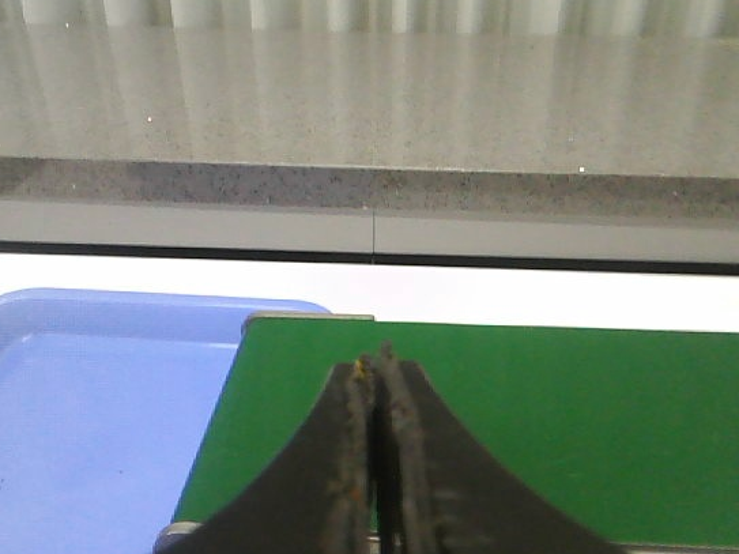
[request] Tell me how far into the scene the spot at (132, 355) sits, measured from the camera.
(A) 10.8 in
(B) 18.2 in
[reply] B
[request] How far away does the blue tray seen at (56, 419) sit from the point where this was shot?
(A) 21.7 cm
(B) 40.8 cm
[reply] B
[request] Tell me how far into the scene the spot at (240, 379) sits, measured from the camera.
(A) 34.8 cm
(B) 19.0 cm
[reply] A
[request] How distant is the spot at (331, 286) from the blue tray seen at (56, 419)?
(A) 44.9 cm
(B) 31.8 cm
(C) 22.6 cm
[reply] C
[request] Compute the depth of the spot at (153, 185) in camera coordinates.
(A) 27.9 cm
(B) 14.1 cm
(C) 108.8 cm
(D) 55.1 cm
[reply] D
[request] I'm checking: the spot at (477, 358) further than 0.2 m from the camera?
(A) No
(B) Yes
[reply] B
